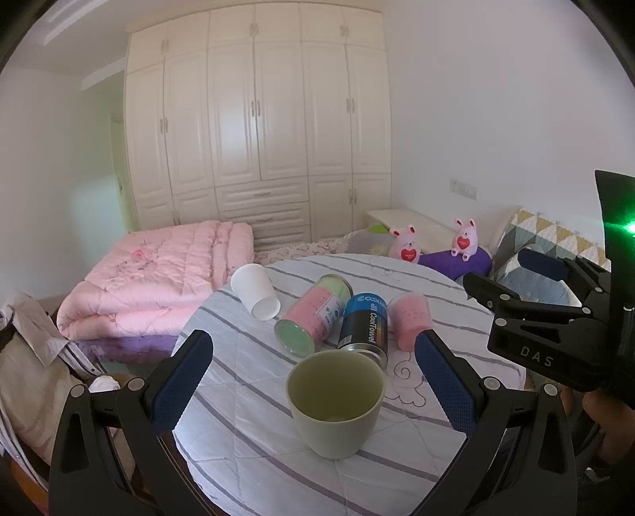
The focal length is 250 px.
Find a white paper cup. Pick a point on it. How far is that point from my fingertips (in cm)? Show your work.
Where the fingertips would meet: pixel (311, 325), depth ≈ 13.1 cm
White paper cup: pixel (256, 292), depth ≈ 38.3 cm
Ahead = object depth − fingertip depth = 38.3 − 13.1 = 25.2 cm
Right of the fingertips ≈ -8.9 cm
Down from the fingertips ≈ 1.5 cm
Total distance = √(ahead² + right² + down²) = √(25.2² + (-8.9)² + 1.5²) = 26.8 cm
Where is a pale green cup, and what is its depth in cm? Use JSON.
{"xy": [335, 405], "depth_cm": 22.6}
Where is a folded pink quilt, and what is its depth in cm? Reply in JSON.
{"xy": [158, 286], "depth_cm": 79.1}
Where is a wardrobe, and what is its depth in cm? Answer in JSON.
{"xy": [258, 118], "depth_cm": 169.2}
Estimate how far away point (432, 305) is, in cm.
40.3
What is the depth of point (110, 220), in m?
2.357
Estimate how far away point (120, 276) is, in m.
0.837
